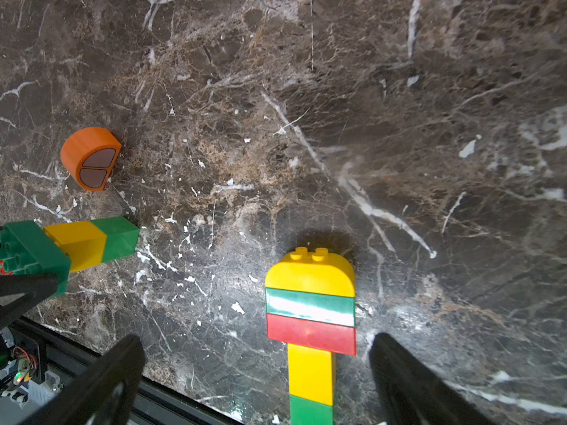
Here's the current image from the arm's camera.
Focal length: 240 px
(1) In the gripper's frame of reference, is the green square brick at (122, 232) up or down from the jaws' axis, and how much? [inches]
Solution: down: 1.7
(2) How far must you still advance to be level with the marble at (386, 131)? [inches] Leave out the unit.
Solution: 4.4
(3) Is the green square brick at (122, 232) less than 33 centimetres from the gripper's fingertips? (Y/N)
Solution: Y
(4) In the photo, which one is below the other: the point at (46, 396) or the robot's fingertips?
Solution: the point at (46, 396)
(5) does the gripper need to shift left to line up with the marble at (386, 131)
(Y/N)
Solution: N
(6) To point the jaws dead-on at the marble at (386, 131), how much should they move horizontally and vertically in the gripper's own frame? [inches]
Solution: right: 3.5, up: 2.3
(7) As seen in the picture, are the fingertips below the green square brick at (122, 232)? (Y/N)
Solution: Y
